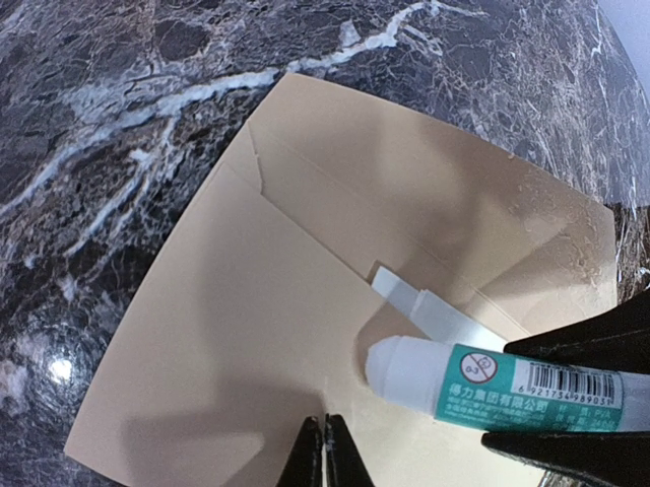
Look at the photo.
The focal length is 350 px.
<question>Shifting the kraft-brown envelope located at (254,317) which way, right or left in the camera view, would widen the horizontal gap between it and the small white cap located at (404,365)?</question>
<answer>Left.</answer>
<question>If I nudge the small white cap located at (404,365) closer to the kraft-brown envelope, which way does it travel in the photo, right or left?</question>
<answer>Left.</answer>
